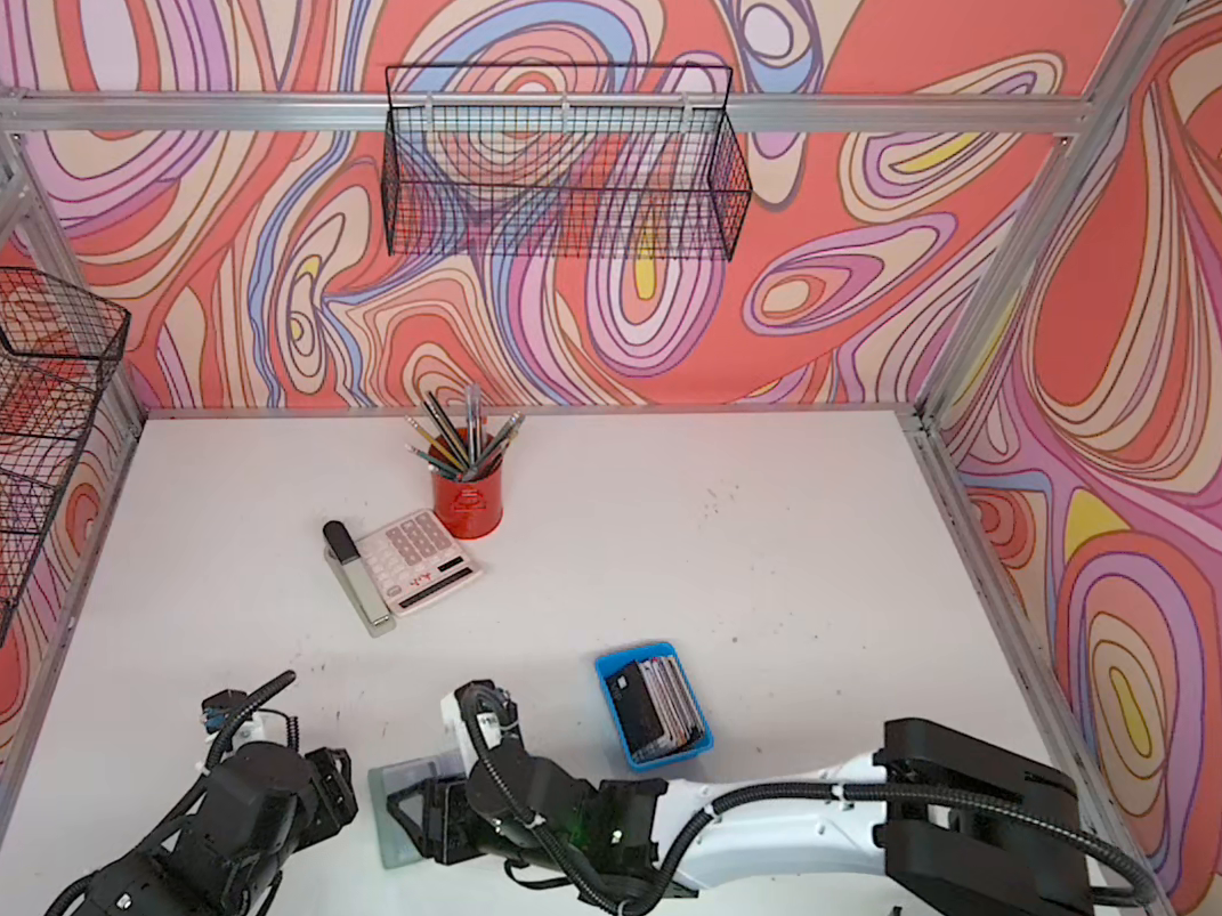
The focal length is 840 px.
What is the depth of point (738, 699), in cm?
95.2
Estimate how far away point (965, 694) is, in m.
0.96
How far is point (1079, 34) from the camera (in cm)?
88.4
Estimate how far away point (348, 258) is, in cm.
109.0
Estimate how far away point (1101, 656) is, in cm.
94.0
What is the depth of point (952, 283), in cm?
113.4
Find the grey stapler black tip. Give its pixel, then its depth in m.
(340, 549), 1.022 m
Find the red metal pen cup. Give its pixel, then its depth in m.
(472, 510), 1.046 m
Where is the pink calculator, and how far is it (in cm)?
(413, 562), 103.7 cm
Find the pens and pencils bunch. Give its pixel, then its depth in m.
(471, 456), 1.063 m
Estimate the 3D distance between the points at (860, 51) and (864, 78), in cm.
3.5
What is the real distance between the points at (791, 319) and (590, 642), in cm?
55.0
